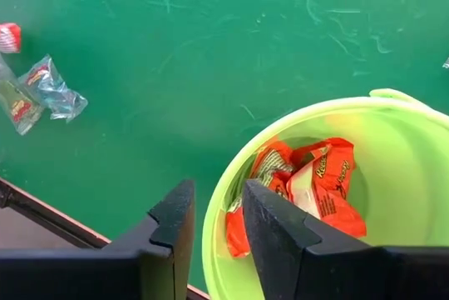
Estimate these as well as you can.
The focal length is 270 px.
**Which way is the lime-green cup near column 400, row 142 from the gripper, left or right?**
Looks like right.

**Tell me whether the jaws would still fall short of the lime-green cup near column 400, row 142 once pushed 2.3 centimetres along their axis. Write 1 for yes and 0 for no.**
1

